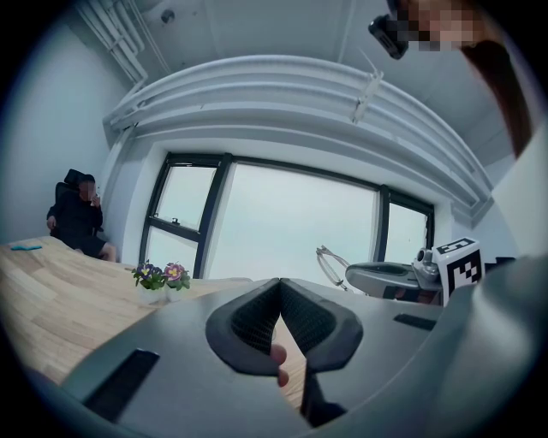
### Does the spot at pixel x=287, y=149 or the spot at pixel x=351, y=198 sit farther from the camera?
spot at pixel x=351, y=198

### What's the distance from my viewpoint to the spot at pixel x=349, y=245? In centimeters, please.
111.0

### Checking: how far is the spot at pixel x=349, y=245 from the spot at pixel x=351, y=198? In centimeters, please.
45.6

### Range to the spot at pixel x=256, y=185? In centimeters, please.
123.8

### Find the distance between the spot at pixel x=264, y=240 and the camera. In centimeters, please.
115.7

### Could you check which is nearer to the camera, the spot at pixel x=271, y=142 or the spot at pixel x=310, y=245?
spot at pixel x=271, y=142

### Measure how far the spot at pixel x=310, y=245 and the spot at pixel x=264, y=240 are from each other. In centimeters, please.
42.0

